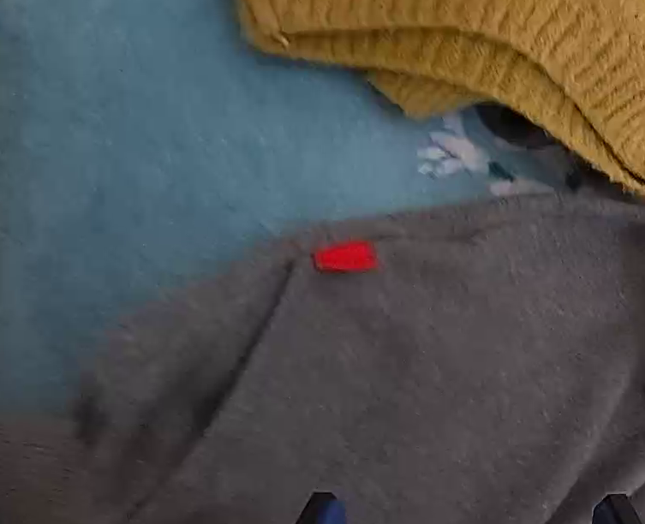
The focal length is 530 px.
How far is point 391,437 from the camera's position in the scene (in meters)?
0.16

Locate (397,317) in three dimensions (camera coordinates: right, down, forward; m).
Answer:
(0.024, 0.018, 0.170)

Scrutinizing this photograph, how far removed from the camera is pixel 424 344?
0.17m

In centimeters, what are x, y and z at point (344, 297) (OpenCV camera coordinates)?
(0.7, 1.1, 16.7)

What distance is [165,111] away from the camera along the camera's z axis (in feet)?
0.55

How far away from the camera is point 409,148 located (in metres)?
0.20

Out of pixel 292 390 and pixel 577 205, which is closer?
pixel 292 390

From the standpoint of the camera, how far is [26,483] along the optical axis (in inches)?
5.26

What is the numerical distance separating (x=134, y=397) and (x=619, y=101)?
0.19 m

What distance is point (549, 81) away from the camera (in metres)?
0.16

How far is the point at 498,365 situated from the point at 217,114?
0.434ft

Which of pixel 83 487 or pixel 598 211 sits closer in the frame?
pixel 83 487

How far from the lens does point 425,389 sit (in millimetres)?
168

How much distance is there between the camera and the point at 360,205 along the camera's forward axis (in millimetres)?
186

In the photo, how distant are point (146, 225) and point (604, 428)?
188 millimetres

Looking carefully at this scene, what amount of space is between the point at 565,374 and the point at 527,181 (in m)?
0.08

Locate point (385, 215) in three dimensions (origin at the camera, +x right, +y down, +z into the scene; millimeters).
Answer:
(22, -16, 182)

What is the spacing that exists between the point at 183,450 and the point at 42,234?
0.264 feet

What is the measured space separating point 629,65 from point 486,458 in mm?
152

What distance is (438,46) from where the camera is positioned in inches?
6.46
